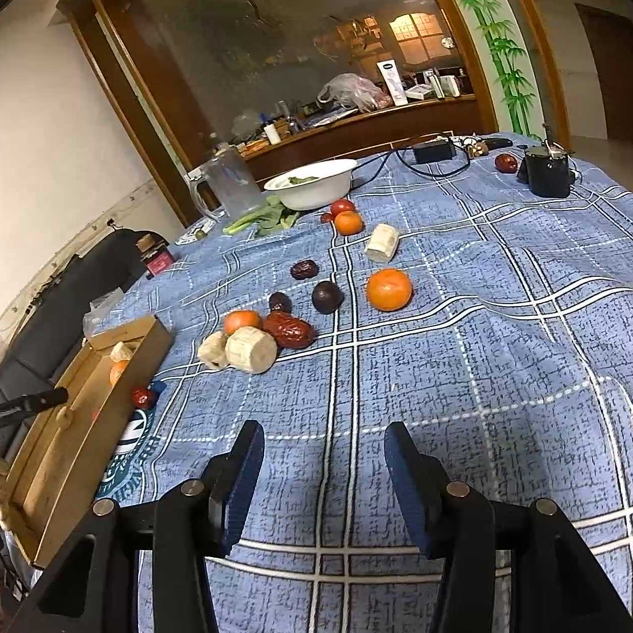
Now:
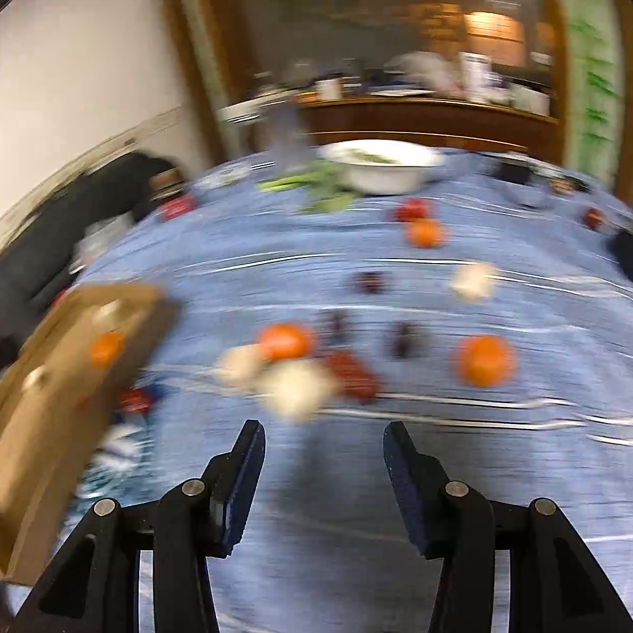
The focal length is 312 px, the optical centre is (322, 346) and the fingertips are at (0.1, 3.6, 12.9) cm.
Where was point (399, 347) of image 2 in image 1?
[332, 302]
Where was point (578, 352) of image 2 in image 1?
[485, 261]
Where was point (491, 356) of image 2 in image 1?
[393, 281]
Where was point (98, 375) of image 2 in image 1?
[113, 392]
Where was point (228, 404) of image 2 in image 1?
[207, 378]
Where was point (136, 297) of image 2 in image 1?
[137, 331]
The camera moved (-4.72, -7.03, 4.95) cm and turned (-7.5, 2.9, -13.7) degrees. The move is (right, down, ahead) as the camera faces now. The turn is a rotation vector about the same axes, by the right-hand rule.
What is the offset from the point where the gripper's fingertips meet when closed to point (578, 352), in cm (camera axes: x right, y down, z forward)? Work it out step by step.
Match in image 1: (485, 261)
Lens distortion: too large to triangulate
Estimated depth ≈ 16.8 cm
Right of the camera ≈ 18.5 cm
Down from the camera ≈ 0.4 cm
Offset = (right, down, depth) - fingertips = (18.5, 0.4, 16.8) - (0.1, 3.6, 12.9) = (18.4, -3.2, 3.9) cm
Between the fingers? no
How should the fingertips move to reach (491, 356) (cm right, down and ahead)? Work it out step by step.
Match in image 1: (393, 281)
Lens distortion: noticeable, but triangulation still works here
Corrected for the turn = (393, 281) rotated by (7.5, -2.9, 13.7) degrees = (397, 256)
Shift in y = 256 - 356 = -100 px
Pixels from centre = 256 - 346 = -90 px
Depth = (focal length · move down - pixels from centre · move ahead) / shift = (312 · (-7.03) - (-90) · 4.95) / (-100) = (-2193.36 - (-445.5)) / (-100) = -1747.86 / (-100) = 17.5 cm
Right of the camera ≈ 10.7 cm
Down from the camera ≈ 0.6 cm
Offset = (right, down, depth) - fingertips = (10.7, 0.6, 17.5) - (0.1, 3.6, 12.9) = (10.6, -3.0, 4.6) cm
Between the fingers? no
